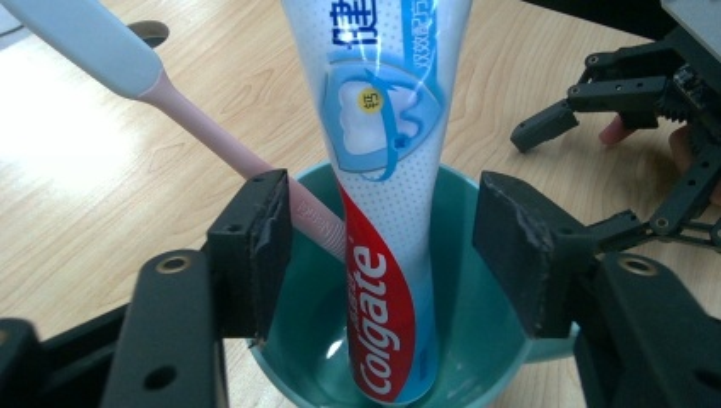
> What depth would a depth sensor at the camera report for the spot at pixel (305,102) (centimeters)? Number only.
29.0
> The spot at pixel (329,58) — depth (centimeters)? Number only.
8.6
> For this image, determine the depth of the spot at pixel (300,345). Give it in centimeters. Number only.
16.7
